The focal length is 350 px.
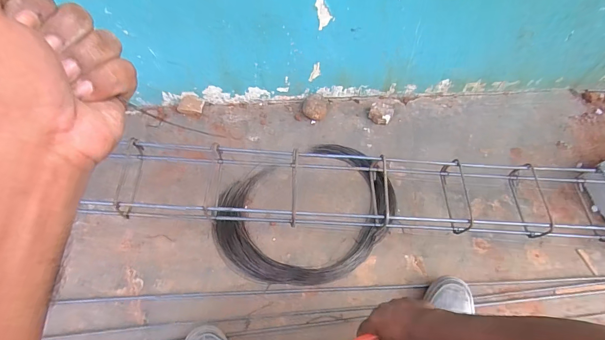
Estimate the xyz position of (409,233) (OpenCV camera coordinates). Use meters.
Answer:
(0.255, 0.151, 0.825)

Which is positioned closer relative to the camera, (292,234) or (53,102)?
(53,102)

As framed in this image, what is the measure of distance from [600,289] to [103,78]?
100.8cm

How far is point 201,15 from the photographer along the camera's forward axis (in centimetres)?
79.0

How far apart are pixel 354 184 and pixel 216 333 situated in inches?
18.16

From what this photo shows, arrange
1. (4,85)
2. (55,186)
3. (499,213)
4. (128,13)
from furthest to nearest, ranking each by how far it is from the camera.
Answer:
1. (499,213)
2. (128,13)
3. (55,186)
4. (4,85)

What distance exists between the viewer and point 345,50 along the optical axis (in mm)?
863

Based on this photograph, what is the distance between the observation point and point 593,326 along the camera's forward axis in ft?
1.08

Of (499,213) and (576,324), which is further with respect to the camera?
(499,213)

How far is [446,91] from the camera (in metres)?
1.01

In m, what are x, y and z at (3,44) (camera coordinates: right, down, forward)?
(-0.153, -0.064, 0.177)

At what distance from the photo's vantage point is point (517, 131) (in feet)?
3.20

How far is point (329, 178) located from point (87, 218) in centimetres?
58.6

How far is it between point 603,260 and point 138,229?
1.08 metres

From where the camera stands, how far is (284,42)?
2.740ft

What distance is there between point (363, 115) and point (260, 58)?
1.073 feet

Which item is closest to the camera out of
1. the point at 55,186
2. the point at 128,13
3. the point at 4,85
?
the point at 4,85

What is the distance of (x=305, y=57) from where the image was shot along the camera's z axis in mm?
873

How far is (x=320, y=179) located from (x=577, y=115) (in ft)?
2.54

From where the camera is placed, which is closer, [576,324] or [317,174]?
[576,324]

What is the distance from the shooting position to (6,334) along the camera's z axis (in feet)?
0.64

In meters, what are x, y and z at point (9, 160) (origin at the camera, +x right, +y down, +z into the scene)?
(-0.154, -0.005, 0.182)

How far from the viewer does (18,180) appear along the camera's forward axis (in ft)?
0.61
